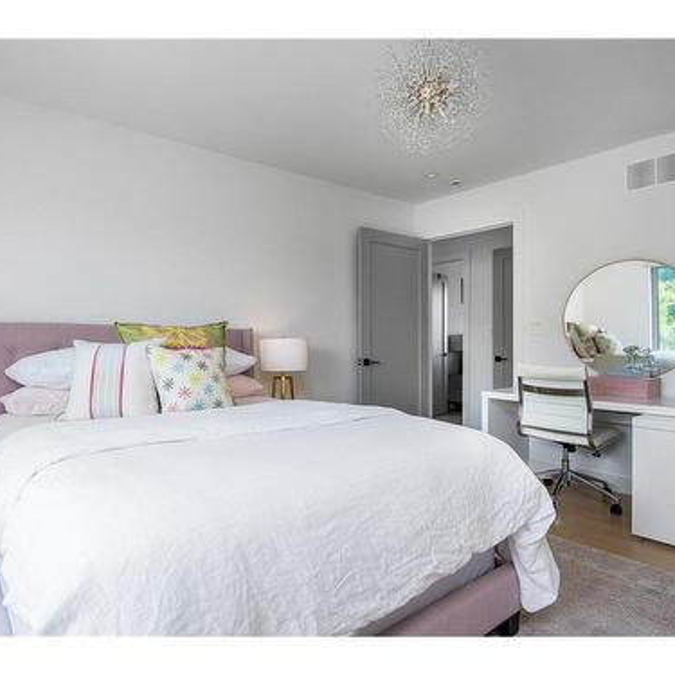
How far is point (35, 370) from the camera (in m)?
2.45
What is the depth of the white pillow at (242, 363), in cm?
313.1
